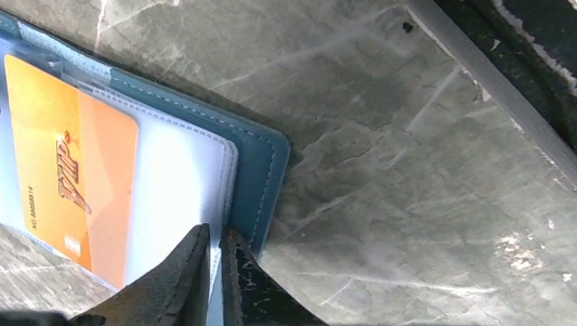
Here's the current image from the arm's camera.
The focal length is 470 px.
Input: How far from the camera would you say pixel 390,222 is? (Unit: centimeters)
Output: Somewhere near 12.5 centimeters.
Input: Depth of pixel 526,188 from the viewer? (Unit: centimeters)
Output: Depth: 10.7 centimeters.
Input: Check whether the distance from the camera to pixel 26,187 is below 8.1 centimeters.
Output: No.
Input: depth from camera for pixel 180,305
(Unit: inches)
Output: Approximately 3.2 inches.
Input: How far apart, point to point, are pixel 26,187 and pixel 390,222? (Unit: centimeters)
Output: That's roughly 14.0 centimeters.
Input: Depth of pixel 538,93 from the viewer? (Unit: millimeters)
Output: Close to 97 millimeters.
